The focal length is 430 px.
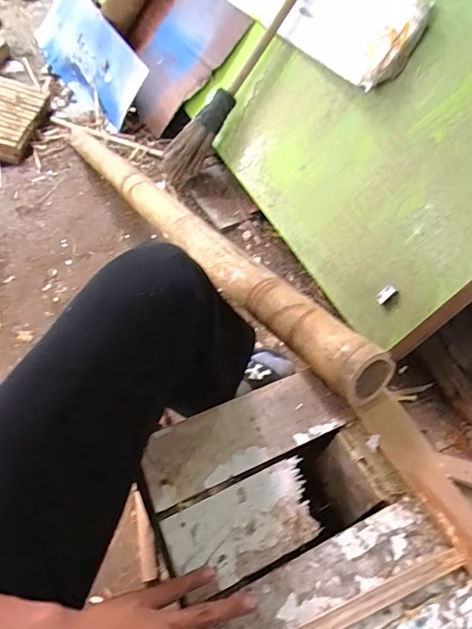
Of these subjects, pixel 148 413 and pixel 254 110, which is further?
pixel 254 110

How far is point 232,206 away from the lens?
48.08 inches

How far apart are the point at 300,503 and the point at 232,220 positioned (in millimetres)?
870

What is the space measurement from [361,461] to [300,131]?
828 millimetres

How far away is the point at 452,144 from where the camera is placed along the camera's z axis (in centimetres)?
80.1

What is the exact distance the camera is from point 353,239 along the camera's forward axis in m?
0.920

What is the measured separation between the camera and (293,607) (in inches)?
15.64

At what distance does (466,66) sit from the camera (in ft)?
2.645

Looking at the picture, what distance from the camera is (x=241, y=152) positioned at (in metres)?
1.211

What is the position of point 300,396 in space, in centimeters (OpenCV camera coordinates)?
(7.9, 9.9, 52.3)

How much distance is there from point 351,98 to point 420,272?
433 mm

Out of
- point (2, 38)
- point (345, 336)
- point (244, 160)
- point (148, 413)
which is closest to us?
point (148, 413)

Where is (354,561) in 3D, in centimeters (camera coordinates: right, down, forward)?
(11.5, 24.1, 42.0)

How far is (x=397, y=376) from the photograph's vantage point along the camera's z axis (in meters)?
0.927

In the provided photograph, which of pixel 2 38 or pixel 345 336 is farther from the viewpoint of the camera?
pixel 2 38

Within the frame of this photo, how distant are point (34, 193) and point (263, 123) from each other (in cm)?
68.8

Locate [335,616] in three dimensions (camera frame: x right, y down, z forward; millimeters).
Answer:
(90, 273, 389)

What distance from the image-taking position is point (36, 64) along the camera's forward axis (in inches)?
70.81

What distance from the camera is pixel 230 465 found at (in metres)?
0.472

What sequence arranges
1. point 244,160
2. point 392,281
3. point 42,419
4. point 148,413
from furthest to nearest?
1. point 244,160
2. point 392,281
3. point 148,413
4. point 42,419

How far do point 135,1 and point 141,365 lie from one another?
162.6 centimetres

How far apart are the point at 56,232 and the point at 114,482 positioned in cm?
90.8
